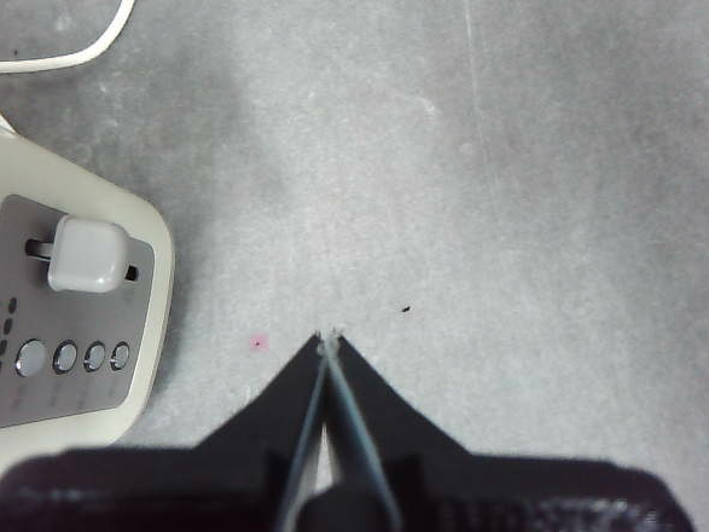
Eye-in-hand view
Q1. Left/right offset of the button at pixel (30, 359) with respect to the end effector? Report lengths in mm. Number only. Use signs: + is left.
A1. +116

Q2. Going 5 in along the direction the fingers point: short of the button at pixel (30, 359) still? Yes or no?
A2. No.

